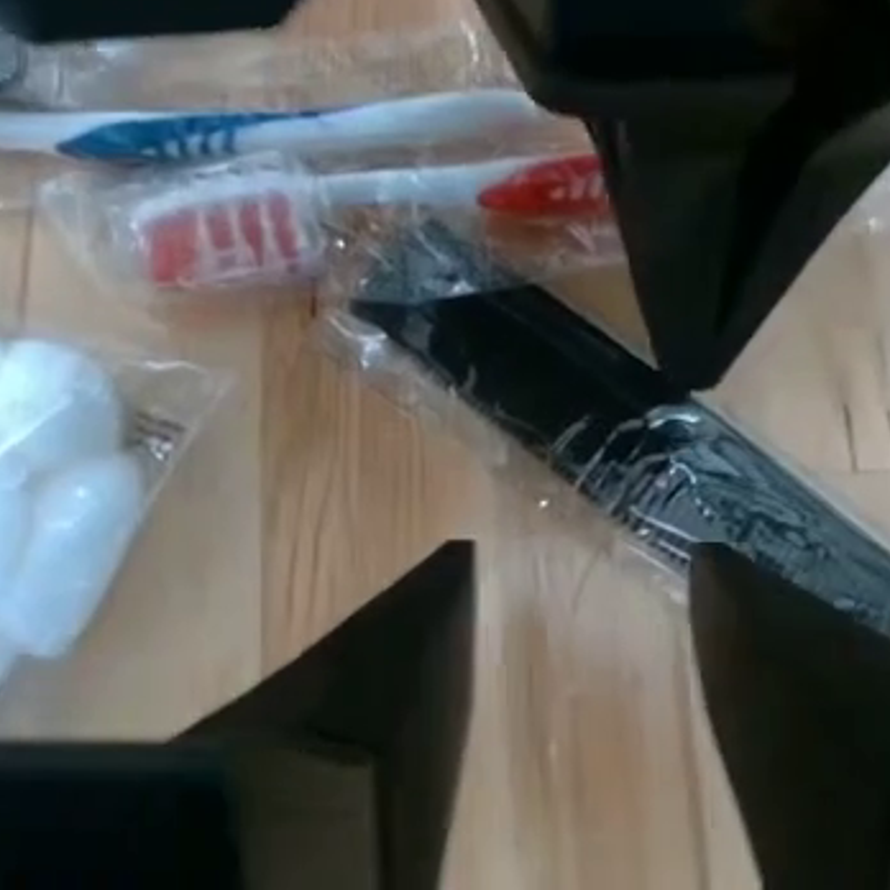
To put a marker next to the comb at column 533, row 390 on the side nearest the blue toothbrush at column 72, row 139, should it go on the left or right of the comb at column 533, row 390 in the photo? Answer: Left
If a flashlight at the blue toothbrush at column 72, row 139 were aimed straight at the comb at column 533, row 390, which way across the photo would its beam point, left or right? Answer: Right
